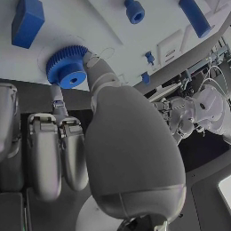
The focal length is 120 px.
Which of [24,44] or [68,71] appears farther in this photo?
[68,71]

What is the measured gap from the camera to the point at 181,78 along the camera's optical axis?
151.9 centimetres

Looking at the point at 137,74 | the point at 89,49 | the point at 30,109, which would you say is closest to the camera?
the point at 89,49

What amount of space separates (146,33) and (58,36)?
108mm

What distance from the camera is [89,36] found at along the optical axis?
0.367 ft

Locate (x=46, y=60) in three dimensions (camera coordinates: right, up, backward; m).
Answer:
(-0.074, 0.048, -0.111)

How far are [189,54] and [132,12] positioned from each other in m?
0.431

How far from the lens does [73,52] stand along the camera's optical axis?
0.110 m

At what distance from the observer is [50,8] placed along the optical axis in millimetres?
63

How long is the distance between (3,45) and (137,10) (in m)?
0.110

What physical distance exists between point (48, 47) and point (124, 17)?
0.249ft

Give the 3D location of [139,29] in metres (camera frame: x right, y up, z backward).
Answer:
(0.031, 0.076, -0.122)

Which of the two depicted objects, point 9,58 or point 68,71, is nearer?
point 9,58

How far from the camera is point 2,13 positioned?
0.139 ft

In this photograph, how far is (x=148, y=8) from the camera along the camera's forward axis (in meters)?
0.095

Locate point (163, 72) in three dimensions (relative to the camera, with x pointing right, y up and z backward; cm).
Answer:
(19.6, 13.1, -45.2)

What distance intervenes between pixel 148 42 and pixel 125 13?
10.2cm

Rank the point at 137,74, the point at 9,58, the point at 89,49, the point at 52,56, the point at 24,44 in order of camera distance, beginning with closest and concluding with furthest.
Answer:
the point at 24,44
the point at 9,58
the point at 52,56
the point at 89,49
the point at 137,74

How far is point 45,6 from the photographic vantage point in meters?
0.060

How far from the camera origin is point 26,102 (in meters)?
0.172

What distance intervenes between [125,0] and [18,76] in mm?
127

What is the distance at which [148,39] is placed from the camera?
16.8 centimetres

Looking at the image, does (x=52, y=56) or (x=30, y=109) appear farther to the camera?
(x=30, y=109)
